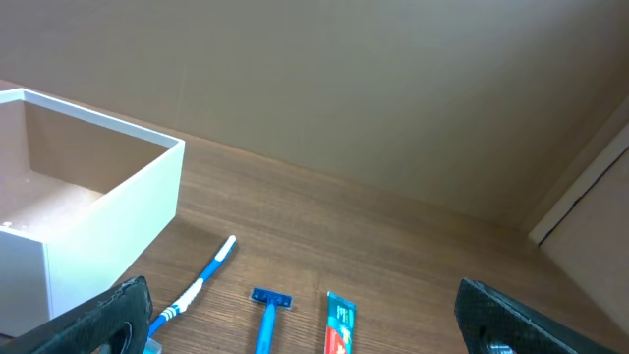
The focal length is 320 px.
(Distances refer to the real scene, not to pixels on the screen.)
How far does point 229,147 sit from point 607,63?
0.678m

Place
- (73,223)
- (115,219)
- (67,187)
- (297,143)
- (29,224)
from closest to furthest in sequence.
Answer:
(73,223)
(115,219)
(29,224)
(67,187)
(297,143)

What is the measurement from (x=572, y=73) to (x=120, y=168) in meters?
0.713

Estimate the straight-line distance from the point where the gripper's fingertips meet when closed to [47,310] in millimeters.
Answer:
211

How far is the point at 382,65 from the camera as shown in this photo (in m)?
0.545

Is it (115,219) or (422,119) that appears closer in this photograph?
(115,219)

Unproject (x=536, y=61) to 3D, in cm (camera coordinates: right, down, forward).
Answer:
(38.2, -19.5, 53.7)

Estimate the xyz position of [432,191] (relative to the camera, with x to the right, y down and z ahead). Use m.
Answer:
(0.250, 0.031, 0.655)

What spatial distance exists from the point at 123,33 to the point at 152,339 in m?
0.503

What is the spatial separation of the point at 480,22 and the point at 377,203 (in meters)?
0.345

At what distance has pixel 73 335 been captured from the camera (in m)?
0.062

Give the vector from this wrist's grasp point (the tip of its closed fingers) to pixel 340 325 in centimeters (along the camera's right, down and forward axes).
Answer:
(2.8, 10.9, 21.0)

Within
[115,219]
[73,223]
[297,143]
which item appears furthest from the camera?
[297,143]

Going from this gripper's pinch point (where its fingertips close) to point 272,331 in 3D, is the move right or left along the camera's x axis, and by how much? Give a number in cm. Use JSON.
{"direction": "left", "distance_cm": 3.3}

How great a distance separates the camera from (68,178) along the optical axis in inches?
14.79

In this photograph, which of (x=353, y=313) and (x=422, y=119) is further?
(x=422, y=119)

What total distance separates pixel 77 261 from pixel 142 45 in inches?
17.60

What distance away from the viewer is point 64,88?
0.579 meters

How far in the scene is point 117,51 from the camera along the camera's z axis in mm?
546

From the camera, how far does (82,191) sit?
14.76 inches

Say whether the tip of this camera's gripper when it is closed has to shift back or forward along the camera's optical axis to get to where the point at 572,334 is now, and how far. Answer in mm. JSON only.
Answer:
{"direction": "back", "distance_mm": 33}

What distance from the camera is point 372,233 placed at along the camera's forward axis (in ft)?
1.626

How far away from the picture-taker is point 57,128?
34.9cm

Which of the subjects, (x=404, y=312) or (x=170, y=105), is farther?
(x=170, y=105)

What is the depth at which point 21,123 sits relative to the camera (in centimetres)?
34.2

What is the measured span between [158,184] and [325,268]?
213mm

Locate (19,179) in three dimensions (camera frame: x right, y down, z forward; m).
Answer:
(-0.329, 0.004, 0.355)
